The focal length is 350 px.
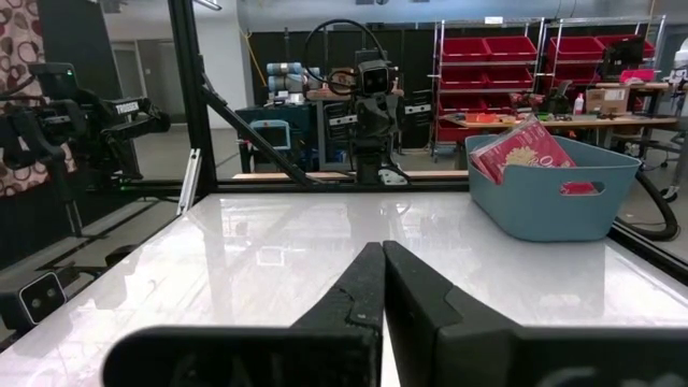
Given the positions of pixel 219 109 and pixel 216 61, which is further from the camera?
pixel 216 61

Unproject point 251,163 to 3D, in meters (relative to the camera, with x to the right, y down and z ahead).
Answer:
(-0.785, -0.259, 2.902)

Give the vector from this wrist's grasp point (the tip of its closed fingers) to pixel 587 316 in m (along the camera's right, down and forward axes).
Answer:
(0.237, 0.106, 0.243)

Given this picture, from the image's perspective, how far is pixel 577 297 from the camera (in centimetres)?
38.3

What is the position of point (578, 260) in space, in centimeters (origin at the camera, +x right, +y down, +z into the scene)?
(30.9, 8.7, 45.6)

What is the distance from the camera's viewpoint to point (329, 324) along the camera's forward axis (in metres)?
0.058

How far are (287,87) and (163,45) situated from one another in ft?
6.026

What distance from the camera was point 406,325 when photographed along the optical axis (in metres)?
0.076

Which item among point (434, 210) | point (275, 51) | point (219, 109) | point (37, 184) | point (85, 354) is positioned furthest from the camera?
point (275, 51)

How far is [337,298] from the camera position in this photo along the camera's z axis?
0.224 feet

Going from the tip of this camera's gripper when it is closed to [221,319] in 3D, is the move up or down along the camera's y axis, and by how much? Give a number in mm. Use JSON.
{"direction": "down", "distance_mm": 112}

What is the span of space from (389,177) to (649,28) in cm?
454.0

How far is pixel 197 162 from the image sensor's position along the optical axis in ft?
2.376

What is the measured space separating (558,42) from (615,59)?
1.898 ft

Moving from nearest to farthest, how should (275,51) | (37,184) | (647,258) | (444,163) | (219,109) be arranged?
(647,258)
(219,109)
(37,184)
(444,163)
(275,51)

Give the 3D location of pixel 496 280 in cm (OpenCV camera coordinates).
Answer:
(18.3, 10.3, 42.1)

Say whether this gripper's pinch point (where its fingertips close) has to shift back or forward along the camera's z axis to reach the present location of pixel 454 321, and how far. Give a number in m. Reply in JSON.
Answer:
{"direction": "back", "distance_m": 0.050}

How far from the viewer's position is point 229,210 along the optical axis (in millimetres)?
668

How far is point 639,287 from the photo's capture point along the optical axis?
397 mm

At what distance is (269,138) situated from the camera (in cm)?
267.4

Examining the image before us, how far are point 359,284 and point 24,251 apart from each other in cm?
289.6

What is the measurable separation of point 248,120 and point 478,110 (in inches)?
91.98

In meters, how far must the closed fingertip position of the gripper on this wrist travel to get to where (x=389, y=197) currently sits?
0.618

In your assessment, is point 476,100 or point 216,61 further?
point 216,61

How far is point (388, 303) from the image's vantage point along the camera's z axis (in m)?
0.089

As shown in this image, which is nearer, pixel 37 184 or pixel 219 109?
pixel 219 109

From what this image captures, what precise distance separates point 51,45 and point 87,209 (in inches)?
48.15
